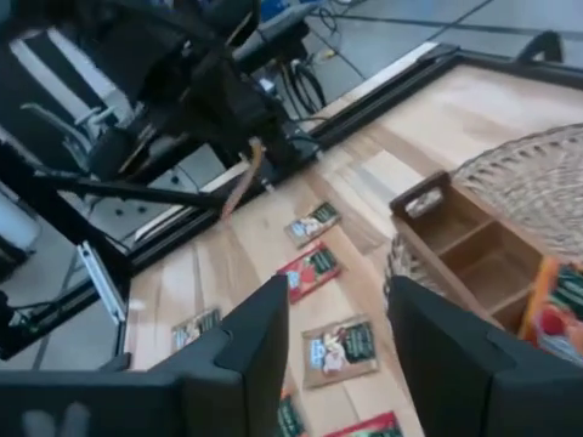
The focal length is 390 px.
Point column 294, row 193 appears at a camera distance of 66.4 centimetres.
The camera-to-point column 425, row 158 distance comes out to 55.7 centimetres.
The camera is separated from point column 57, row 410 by 3.7 centimetres.
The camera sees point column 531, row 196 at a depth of 41.0 centimetres.
